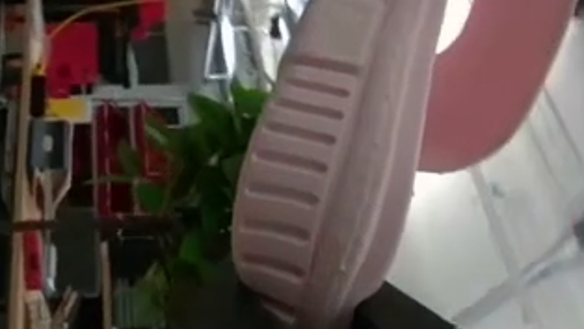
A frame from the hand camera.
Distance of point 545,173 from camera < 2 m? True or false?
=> False.
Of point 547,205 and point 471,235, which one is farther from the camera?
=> Point 471,235.
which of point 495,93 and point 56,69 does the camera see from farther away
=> Point 56,69.
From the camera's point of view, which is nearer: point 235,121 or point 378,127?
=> Point 378,127.
